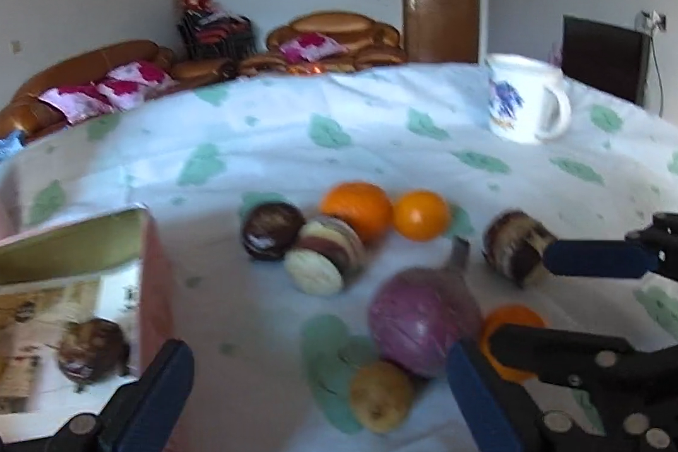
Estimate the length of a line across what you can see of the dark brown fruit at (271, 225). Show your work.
True size: about 4.2 cm
Edges: (254, 259), (284, 202)
Size in the image = sqrt((284 - 254)^2 + (259 - 202)^2) = 64 px
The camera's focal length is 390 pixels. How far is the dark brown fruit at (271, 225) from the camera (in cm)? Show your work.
Distance from the camera = focal length * true size / size in the image = 390 * 4.2 / 64 = 25.6 cm
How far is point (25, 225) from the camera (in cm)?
31.2
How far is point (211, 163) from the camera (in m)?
0.375
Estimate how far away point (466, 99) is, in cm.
47.2
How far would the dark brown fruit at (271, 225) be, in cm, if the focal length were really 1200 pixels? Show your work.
Distance from the camera = focal length * true size / size in the image = 1200 * 4.2 / 64 = 78.8 cm
